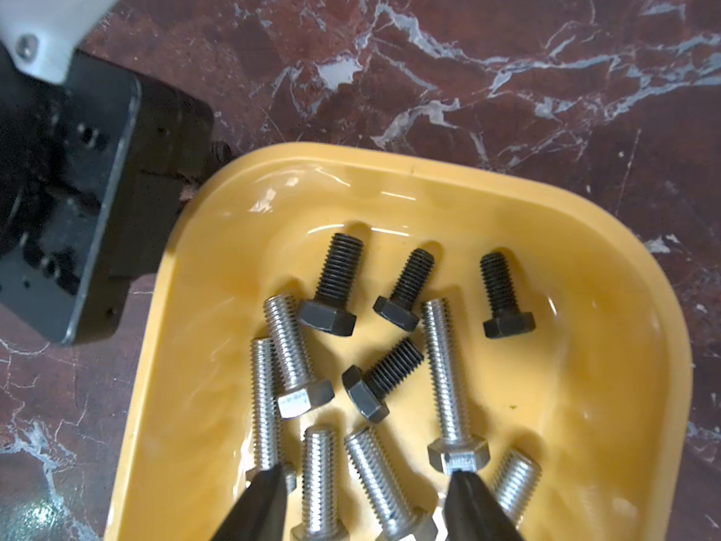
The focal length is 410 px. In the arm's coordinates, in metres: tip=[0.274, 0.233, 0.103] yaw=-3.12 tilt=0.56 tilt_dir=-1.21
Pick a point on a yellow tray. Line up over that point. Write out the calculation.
Yellow tray: pixel (578, 389)
Spot straight below the gripper: (407, 385)
Offset right in the image ≈ 0.068 m
Offset up in the image ≈ 0.006 m
Image right, in the arm's axes = (cos(yaw), sin(yaw)) = (cos(-3.12), sin(-3.12)) = (-1.000, -0.022)
Image up, in the arm's axes = (-sin(yaw), cos(yaw)) = (0.022, -1.000)
Move = offset right · image right + offset up · image up = 0.068 · (-1.000, -0.022) + 0.006 · (0.022, -1.000) = (-0.068, -0.007) m
Goal = tip + move = (0.274, 0.233) + (-0.068, -0.007) = (0.206, 0.226) m
Length of the move = √((-0.068)² + (-0.007)²) = 0.068 m
Lined up to begin with (within 0.02 m)? 0.068 ≥ 0.02, so no
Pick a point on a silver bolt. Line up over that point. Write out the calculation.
Silver bolt: pixel (407, 536)
Spot straight below the gripper: (407, 385)
Offset right in the image ≈ 0.002 m
Offset up in the image ≈ -0.050 m
Image right, in the arm's axes = (cos(yaw), sin(yaw)) = (cos(-3.12), sin(-3.12)) = (-1.000, -0.022)
Image up, in the arm's axes = (-sin(yaw), cos(yaw)) = (0.022, -1.000)
Move = offset right · image right + offset up · image up = 0.002 · (-1.000, -0.022) + (-0.050) · (0.022, -1.000) = (-0.003, 0.050) m
Goal = tip + move = (0.274, 0.233) + (-0.003, 0.050) = (0.271, 0.283) m
Length of the move = √((-0.003)² + 0.050²) = 0.050 m
Lined up to begin with (within 0.02 m)? 0.050 ≥ 0.02, so no
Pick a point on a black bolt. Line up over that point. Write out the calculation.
Black bolt: pixel (509, 322)
Spot straight below the gripper: (407, 385)
Offset right in the image ≈ 0.043 m
Offset up in the image ≈ 0.029 m
Image right, in the arm's axes = (cos(yaw), sin(yaw)) = (cos(-3.12), sin(-3.12)) = (-1.000, -0.022)
Image up, in the arm's axes = (-sin(yaw), cos(yaw)) = (0.022, -1.000)
Move = offset right · image right + offset up · image up = 0.043 · (-1.000, -0.022) + 0.029 · (0.022, -1.000) = (-0.042, -0.030) m
Goal = tip + move = (0.274, 0.233) + (-0.042, -0.030) = (0.232, 0.203) m
Length of the move = √((-0.042)² + (-0.030)²) = 0.052 m
Lined up to begin with (within 0.02 m)? 0.052 ≥ 0.02, so no
